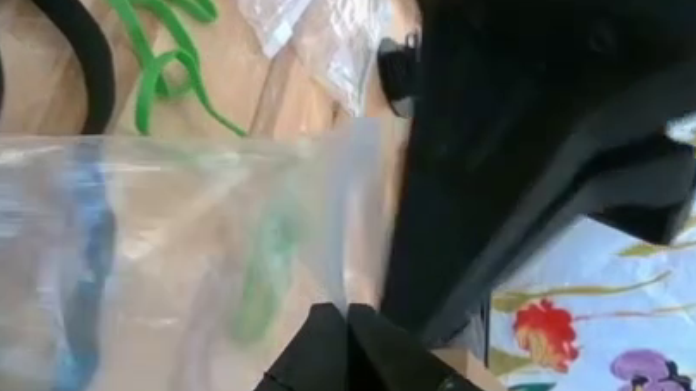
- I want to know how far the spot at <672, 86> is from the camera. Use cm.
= 11.7
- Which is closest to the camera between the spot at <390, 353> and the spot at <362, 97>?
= spot at <390, 353>
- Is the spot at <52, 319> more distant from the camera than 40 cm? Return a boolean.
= false
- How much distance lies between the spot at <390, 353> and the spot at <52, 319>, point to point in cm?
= 14.6
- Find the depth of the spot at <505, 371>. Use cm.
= 128.2
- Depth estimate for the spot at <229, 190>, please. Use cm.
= 27.4
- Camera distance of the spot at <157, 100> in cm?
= 24.1
